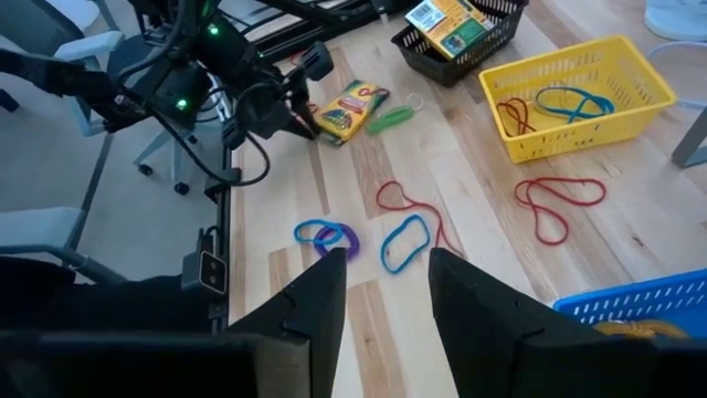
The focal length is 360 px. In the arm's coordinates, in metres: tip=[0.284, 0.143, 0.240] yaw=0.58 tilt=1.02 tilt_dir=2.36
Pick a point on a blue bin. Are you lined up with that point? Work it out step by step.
Blue bin: pixel (666, 299)
Spot straight below the gripper: (461, 387)
Error right in the picture ≈ 0.161 m
Error up in the picture ≈ 0.049 m
Picture right, in the arm's axes = (cos(yaw), sin(yaw)) = (cos(0.58), sin(0.58)) = (0.836, 0.548)
Picture up, in the arm's axes = (-sin(yaw), cos(yaw)) = (-0.548, 0.836)
Move = error right × picture right + error up × picture up = 0.161 × (0.836, 0.548) + 0.049 × (-0.548, 0.836) = (0.108, 0.129) m
New position = tip + move = (0.284, 0.143) + (0.108, 0.129) = (0.392, 0.272) m
Distance to move = √(0.108² + 0.129²) = 0.168 m
Lined up (within 0.02 m)? 0.168 ≥ 0.02, so no
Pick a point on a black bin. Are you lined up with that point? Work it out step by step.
Black bin: pixel (443, 70)
Spot straight below the gripper: (461, 387)
Error right in the picture ≈ 0.041 m (as if seen from straight overhead; perspective puts the point's pixel left of the landing spot)
Error up in the picture ≈ 0.363 m
Picture right, in the arm's axes = (cos(yaw), sin(yaw)) = (cos(0.58), sin(0.58)) = (0.836, 0.548)
Picture up, in the arm's axes = (-sin(yaw), cos(yaw)) = (-0.548, 0.836)
Move = error right × picture right + error up × picture up = 0.041 × (0.836, 0.548) + 0.363 × (-0.548, 0.836) = (-0.165, 0.326) m
New position = tip + move = (0.284, 0.143) + (-0.165, 0.326) = (0.119, 0.469) m
Distance to move = √((-0.165)² + 0.326²) = 0.365 m
Lined up (within 0.02 m)? 0.365 ≥ 0.02, so no
